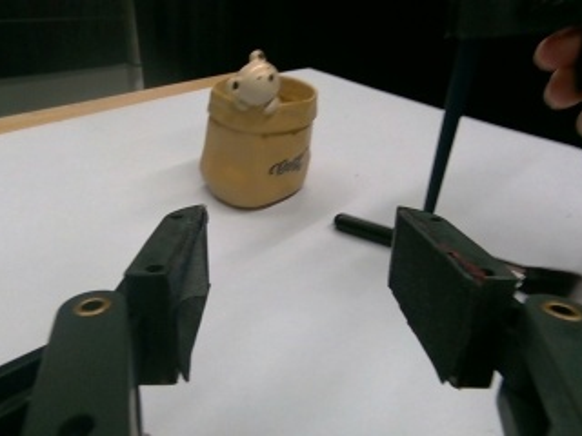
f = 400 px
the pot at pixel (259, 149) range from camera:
10.3 in
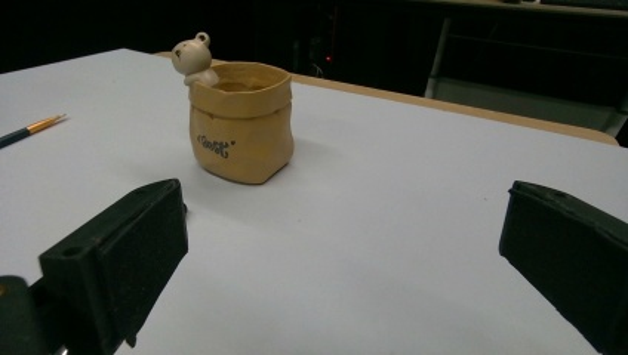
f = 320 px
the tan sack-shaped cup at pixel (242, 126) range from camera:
8.9 in
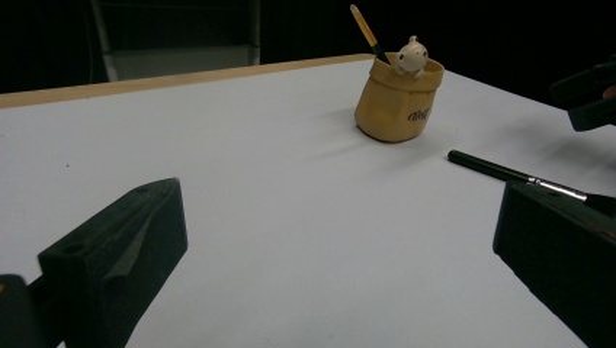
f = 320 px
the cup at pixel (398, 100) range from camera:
12.4 in
